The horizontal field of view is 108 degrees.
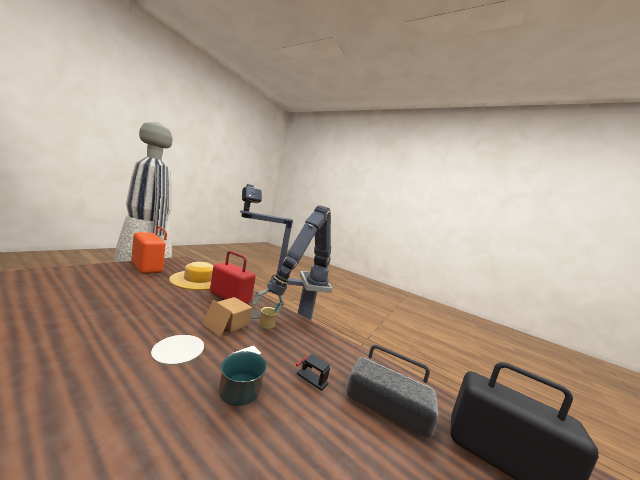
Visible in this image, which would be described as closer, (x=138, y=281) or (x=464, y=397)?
(x=464, y=397)

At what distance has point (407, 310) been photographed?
3.983 m

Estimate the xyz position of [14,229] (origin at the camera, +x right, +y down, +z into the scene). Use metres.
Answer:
(-4.028, -0.138, 3.094)

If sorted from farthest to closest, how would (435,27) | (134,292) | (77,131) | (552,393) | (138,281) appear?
(77,131), (435,27), (552,393), (138,281), (134,292)

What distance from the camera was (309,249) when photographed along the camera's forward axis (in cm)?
638.1

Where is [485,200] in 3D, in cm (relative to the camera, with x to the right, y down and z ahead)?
(305.9, -73.0, 433.7)

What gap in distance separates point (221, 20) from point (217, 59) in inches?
50.56

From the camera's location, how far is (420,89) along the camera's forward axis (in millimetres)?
4200

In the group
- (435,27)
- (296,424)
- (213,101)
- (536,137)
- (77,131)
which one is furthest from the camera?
(213,101)

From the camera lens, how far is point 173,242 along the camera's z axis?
4857 millimetres

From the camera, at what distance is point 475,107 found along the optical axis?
4.387 meters

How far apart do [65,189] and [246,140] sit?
11.267 ft

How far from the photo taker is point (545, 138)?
3.898m

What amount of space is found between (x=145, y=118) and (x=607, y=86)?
6916 mm

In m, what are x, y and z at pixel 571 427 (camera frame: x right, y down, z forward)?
(0.683, 0.509, 0.637)

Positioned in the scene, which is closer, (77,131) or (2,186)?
(2,186)

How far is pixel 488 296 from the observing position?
434.3 centimetres

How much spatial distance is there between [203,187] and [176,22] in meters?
2.710

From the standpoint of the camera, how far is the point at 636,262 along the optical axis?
3.422 metres

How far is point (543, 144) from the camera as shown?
3913 mm

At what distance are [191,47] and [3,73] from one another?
2.561 m

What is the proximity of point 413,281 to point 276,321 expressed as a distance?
4388mm

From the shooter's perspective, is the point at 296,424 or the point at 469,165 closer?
the point at 296,424
